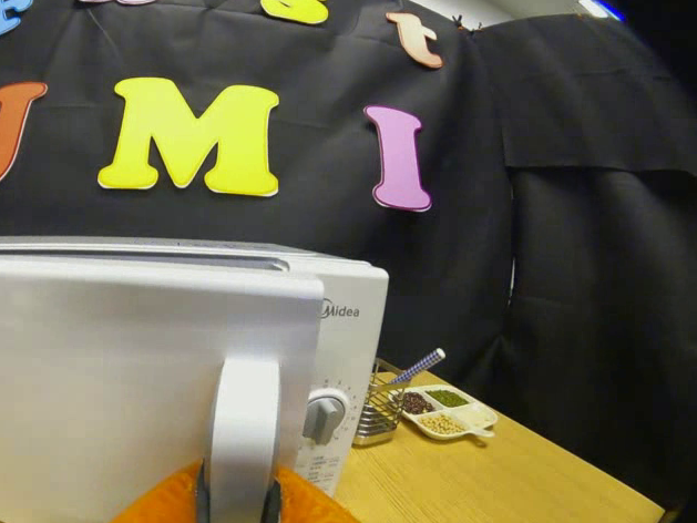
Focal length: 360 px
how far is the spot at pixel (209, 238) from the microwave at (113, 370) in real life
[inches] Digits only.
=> 21.4
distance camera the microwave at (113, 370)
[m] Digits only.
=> 0.091
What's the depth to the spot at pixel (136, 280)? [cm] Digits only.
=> 9.3
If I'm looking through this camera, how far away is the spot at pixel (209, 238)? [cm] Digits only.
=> 59.9
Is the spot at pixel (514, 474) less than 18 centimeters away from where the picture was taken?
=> Nope
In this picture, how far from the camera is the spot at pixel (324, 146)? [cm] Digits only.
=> 70.9
